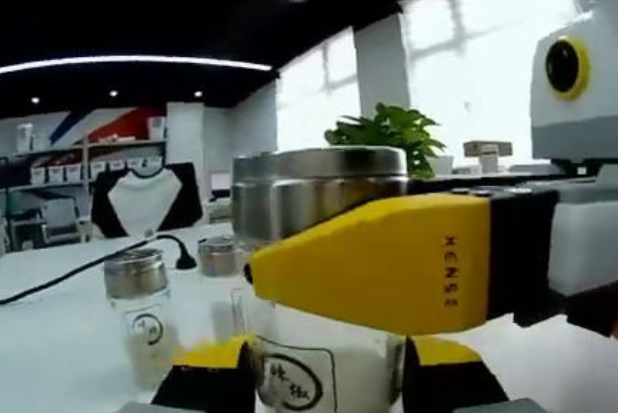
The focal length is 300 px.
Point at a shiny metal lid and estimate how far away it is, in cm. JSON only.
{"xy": [331, 162], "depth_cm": 6.7}
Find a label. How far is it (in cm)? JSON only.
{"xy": [297, 379], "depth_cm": 7.7}
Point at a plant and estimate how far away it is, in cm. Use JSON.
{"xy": [396, 126], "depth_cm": 89.2}
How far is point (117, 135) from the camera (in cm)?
399.8
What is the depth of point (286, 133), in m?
4.243
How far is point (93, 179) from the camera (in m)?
3.503
